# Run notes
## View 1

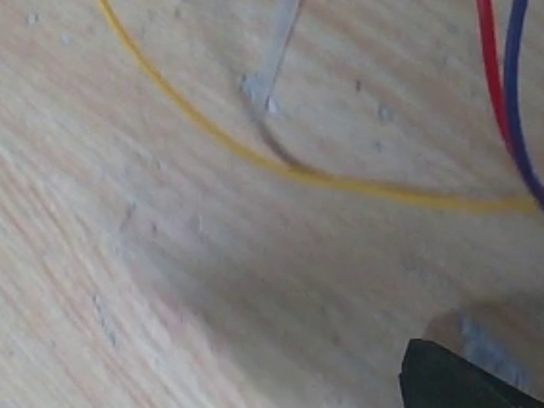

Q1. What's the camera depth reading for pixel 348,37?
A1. About 157 mm

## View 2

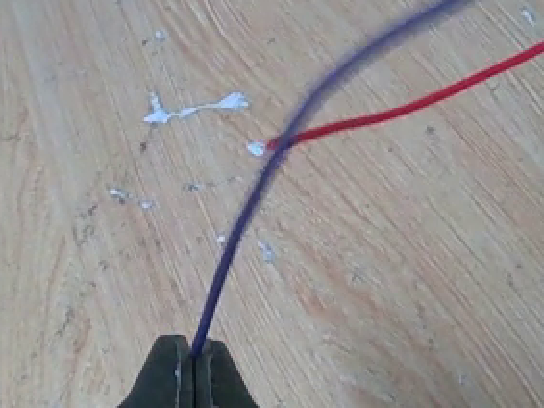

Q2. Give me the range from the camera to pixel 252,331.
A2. About 218 mm

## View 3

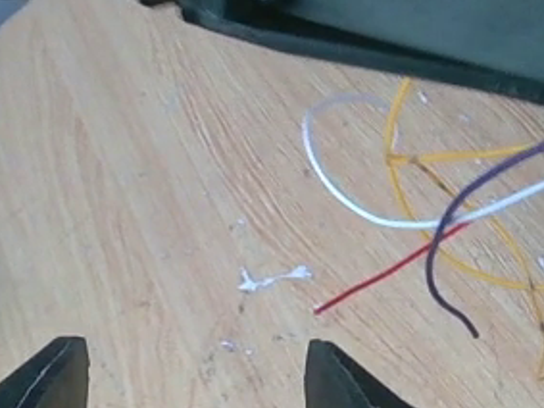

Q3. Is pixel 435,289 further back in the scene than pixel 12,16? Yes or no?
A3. No

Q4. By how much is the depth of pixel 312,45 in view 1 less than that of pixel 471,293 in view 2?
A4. 44 mm

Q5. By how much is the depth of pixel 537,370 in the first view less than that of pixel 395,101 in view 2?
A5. 99 mm

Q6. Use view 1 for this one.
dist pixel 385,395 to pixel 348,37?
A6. About 74 mm

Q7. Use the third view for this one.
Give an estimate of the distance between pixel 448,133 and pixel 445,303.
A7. About 93 mm

